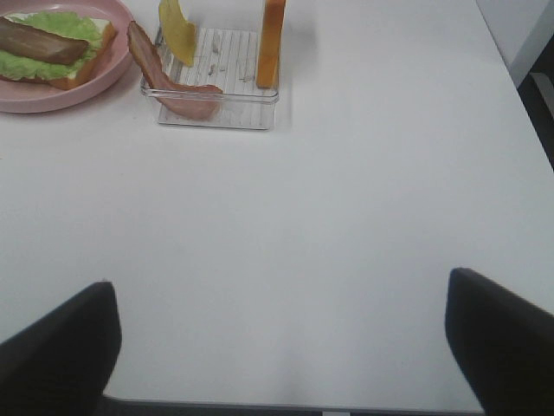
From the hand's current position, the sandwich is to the left.
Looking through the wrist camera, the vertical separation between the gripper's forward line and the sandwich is 4.9 centimeters up.
